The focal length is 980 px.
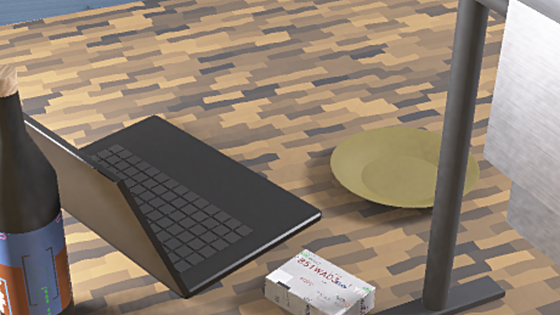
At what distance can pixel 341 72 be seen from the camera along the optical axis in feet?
4.907

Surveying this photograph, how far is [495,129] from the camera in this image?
2.768 ft

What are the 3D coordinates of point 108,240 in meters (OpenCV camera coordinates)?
(-0.198, 0.096, 1.123)

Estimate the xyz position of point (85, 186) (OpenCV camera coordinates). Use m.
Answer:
(-0.202, 0.030, 1.006)

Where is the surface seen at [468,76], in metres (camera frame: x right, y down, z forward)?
(0.165, -0.072, 0.881)

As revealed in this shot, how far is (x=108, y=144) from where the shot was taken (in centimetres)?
129.5

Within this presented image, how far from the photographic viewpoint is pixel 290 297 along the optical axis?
1.029m

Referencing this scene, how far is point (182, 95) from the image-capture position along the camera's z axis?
1.432 metres

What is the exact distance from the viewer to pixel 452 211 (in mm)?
961

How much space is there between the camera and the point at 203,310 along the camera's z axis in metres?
1.041

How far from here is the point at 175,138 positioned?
51.57 inches

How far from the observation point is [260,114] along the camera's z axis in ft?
4.550
